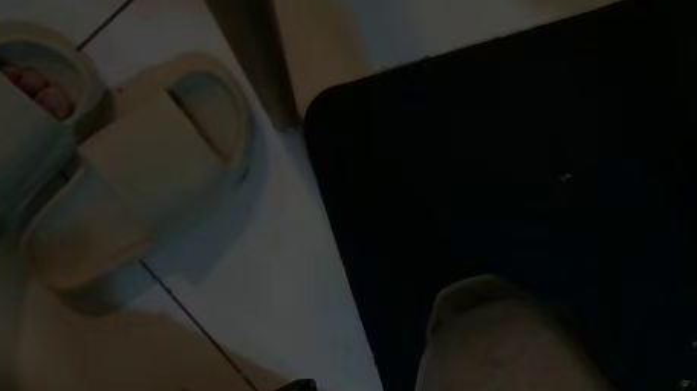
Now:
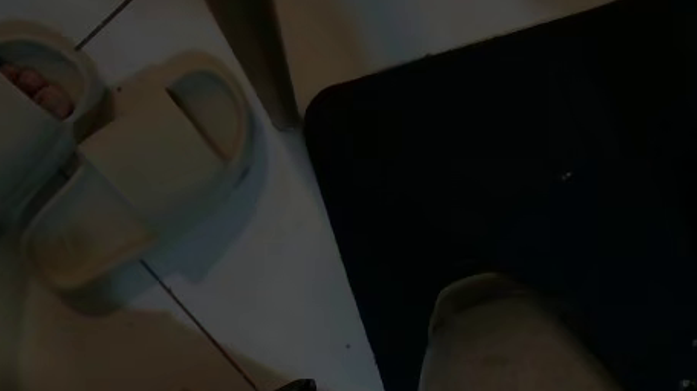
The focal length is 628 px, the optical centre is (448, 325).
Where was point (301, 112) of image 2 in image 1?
[301, 112]
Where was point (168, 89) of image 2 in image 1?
[169, 90]
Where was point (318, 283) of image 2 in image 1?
[318, 284]
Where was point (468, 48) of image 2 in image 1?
[468, 49]
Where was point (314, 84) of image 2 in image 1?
[314, 85]
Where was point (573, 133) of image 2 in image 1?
[573, 135]
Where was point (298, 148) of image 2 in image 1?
[298, 149]
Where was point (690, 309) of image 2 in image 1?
[689, 310]
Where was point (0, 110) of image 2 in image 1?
[0, 111]
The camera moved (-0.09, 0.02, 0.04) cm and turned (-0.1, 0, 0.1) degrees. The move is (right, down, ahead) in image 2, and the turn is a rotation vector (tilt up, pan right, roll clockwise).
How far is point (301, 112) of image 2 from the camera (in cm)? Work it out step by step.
Same point in image 1: (301, 112)
Lens distortion: small
Without the rotation = (301, 112) rotated by (0.1, 0, -0.1) degrees = (301, 111)
Parallax in y = 111 - 112 = -1 px, too small to triangulate
Estimated depth ≈ 59.5 cm
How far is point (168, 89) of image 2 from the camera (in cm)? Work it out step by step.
Same point in image 1: (169, 90)
Lens distortion: small
Without the rotation = (169, 90) rotated by (0.1, 0, -0.1) degrees = (168, 89)
Parallax in x = 168 - 168 = 0 px, too small to triangulate
Estimated depth ≈ 55.1 cm
